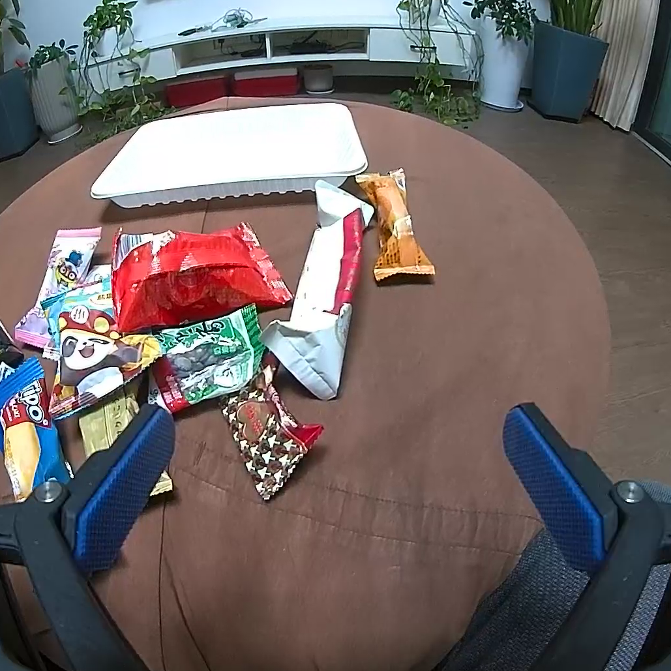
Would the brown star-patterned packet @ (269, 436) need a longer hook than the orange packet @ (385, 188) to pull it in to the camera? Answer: no
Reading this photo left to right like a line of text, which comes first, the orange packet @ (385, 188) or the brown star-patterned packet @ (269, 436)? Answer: the brown star-patterned packet
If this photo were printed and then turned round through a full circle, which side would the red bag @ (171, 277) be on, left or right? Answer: left
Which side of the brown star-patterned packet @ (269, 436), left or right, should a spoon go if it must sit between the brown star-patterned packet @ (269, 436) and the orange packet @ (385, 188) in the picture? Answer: right
